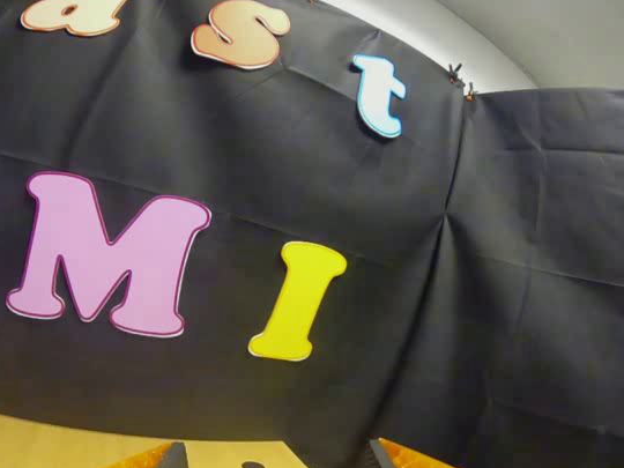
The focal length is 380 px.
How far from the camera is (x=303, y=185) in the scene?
0.751 metres

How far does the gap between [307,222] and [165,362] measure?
1.428ft

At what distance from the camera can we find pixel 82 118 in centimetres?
54.7

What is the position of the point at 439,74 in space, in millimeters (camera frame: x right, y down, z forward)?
(383, -545, 964)

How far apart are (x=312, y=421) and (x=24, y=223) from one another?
0.837 metres

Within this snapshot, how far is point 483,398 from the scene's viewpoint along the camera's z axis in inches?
29.49

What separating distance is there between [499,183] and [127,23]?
3.139ft

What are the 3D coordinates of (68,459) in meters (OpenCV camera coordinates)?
(-0.452, 0.464, 0.456)

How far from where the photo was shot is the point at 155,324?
629mm

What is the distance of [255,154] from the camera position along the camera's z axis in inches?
27.31

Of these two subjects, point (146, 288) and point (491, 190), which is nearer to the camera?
point (146, 288)

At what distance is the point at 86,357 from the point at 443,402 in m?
0.847

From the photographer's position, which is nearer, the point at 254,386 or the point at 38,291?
the point at 38,291

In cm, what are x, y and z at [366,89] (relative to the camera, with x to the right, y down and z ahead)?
(13.5, -39.0, 81.3)

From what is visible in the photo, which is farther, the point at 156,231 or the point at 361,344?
the point at 361,344

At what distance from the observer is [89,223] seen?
1.849 ft

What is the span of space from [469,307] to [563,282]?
0.255 meters

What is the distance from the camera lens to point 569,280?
0.699 meters

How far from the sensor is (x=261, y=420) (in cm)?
76.4

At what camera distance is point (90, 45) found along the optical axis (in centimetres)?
53.7

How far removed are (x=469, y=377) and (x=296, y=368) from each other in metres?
0.435
